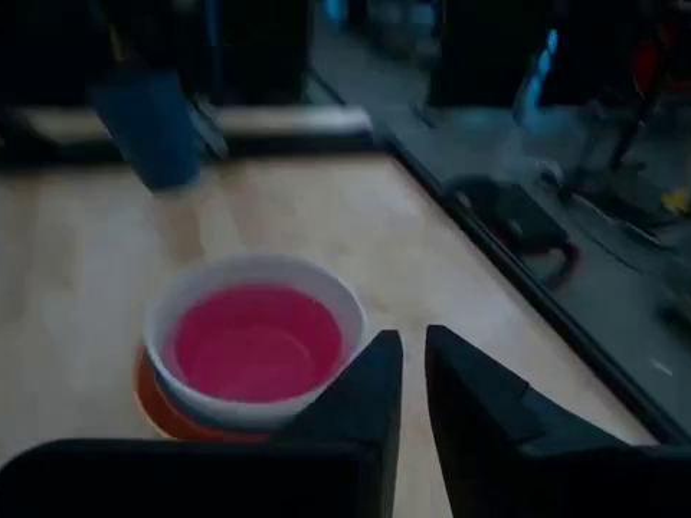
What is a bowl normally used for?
A bowl is normally used for holding food or liquids.
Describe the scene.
A dim, blurry view from a gripper shows a light wooden table with a dark edge. On it, a bowl with a white rim and a bright pink inside sits on top of an orange item, and a dark blue object is farther back. Beyond the table is a floor with dark equipment and cables.
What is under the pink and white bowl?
An orange dish-like item
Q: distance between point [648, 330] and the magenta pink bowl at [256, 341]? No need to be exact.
about 1917 millimeters
